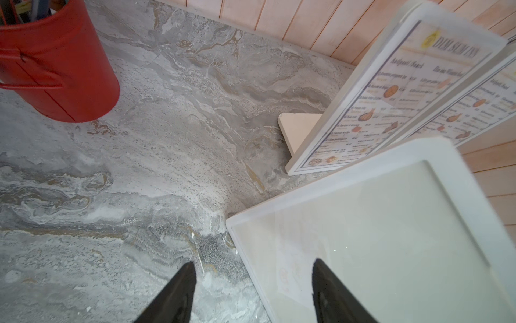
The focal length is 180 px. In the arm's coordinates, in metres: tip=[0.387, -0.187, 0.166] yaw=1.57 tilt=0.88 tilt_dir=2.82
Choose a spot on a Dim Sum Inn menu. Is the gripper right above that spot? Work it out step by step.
Dim Sum Inn menu: pixel (436, 48)
Where the gripper would land: (211, 249)
Offset right in the picture ≈ 0.159 m
Offset up in the picture ≈ 0.162 m
Picture right, in the arm's axes = (cos(yaw), sin(yaw)) = (cos(1.57), sin(1.57)) = (0.001, 1.000)
Picture up, in the arm's axes = (-sin(yaw), cos(yaw)) = (-1.000, 0.001)
Move = offset right × picture right + offset up × picture up = 0.159 × (0.001, 1.000) + 0.162 × (-1.000, 0.001) = (-0.162, 0.159) m
Target = tip + move = (0.387, -0.187) + (-0.162, 0.159) = (0.225, -0.028) m
Length of the move = √((-0.162)² + 0.159²) = 0.227 m
Lined up (within 0.02 m)? 0.227 ≥ 0.02, so no
